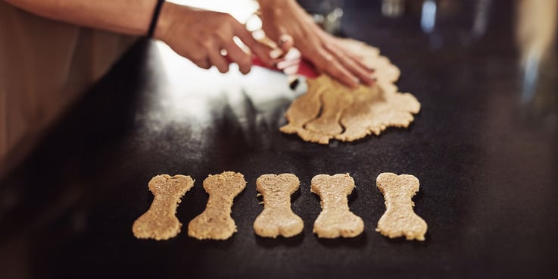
(1) Identify whichever of the raw cookie dough at (351, 104) and the bone-shaped cookie at (400, 207) lies farther from the camera.
Solution: the raw cookie dough
(2) Distance between the raw cookie dough at (351, 104) and the bone-shaped cookie at (400, 207) please
No need to be exact. Say it as you would aloud.
Solution: eleven inches
(3) What's the camera depth reading for the point at (175, 17)? No need to be exact. Say it as you would aloud.
Solution: forty-six inches
(4) what depth is the point at (319, 196) at
No need to be exact. Say it as you would aloud.
Solution: forty-one inches
(5) Distance of the point at (384, 158) from the lens? No need to be exact. Say it as you would aloud.
Solution: forty-four inches
(6) Depth estimate for the point at (99, 3), please. No need to be exact. Say it as you would aloud.
Solution: forty-five inches
